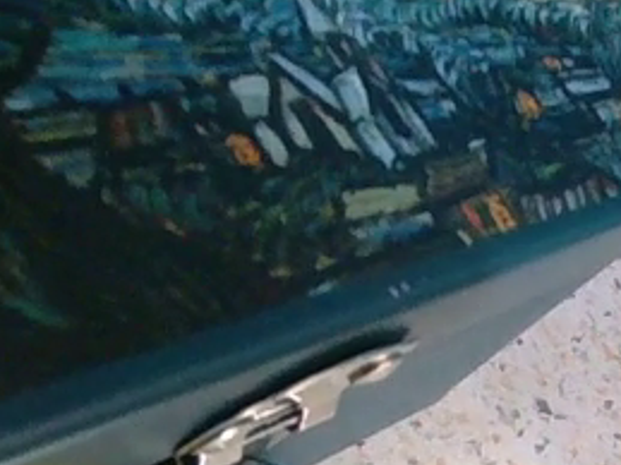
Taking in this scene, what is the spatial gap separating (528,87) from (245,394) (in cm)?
4.2

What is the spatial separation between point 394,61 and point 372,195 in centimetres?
1.6

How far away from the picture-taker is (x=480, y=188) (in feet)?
0.257

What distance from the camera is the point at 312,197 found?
0.229 feet

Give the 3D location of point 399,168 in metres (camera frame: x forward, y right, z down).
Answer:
(0.075, 0.007, -0.005)

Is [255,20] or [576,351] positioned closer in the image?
[255,20]

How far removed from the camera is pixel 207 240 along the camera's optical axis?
0.209 ft

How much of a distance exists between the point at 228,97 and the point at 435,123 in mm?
19

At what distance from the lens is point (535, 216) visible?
0.262ft

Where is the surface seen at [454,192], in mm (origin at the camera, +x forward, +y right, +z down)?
(77, 12, -3)

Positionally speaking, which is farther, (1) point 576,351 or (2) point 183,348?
(1) point 576,351

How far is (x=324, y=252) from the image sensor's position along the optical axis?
0.221ft

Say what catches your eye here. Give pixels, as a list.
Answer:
- painted tin box (166, 89)

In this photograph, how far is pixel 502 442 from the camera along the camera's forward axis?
0.550 ft

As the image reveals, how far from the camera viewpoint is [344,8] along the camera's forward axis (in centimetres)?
8.3

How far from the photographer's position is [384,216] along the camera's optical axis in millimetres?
72
